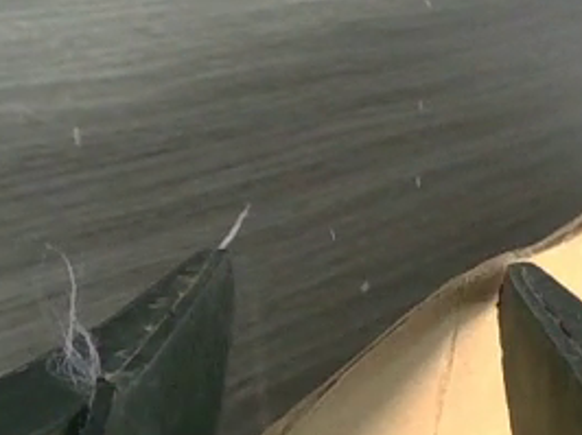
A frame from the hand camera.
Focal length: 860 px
1. depth of the spot at pixel (521, 416)
(in centimeters)
Roughly 12.5 cm.
2. Depth estimate for the spot at pixel (152, 127), please. (in centimeters)
Roughly 23.3 cm.
3. Camera distance of the spot at pixel (268, 165) in centimeters?
Roughly 26.0 cm.
4. So how far away from us is the spot at pixel (211, 420) in this picture in centimeters?
Roughly 13.3 cm.
